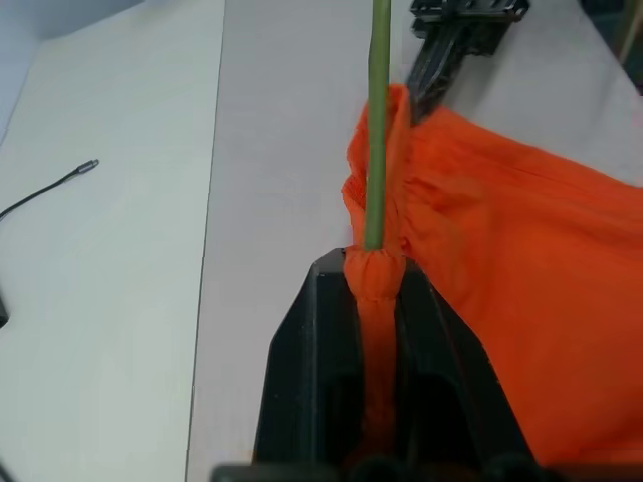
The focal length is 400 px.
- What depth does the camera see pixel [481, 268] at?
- 217 mm
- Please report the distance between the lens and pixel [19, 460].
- 337 mm
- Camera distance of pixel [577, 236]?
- 215 mm
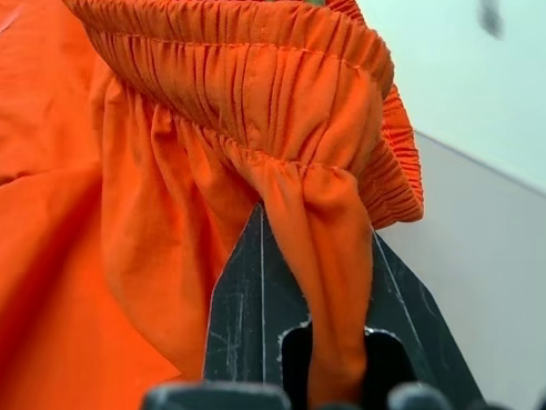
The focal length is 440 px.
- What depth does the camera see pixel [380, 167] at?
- 109 mm
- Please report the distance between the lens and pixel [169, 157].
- 123 mm
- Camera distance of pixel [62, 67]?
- 268 mm
